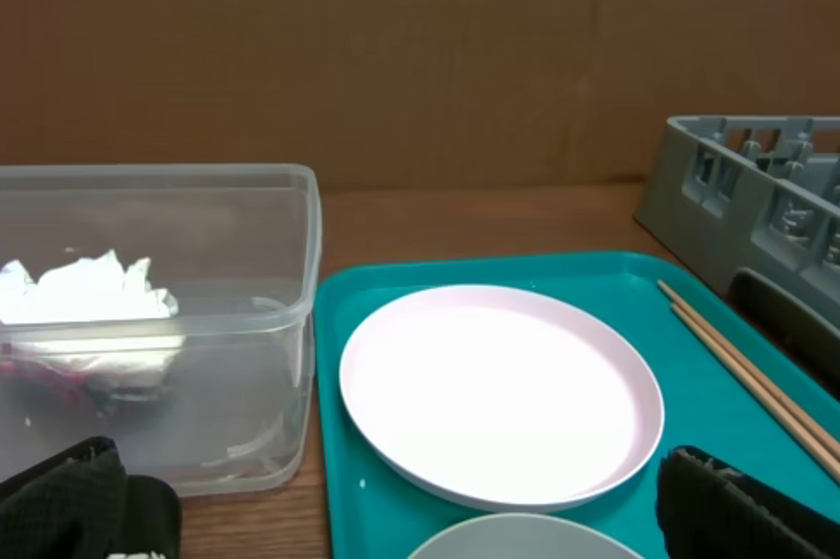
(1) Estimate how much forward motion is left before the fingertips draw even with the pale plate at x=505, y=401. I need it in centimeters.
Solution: 19.5 cm more.
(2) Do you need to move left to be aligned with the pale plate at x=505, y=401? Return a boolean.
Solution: false
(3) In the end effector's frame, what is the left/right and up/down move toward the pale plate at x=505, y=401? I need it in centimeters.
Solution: You'd move 6.6 cm to the right and 14.5 cm down.
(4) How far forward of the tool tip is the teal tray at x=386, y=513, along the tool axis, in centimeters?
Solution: Roughly 12.1 cm ahead of the tips.
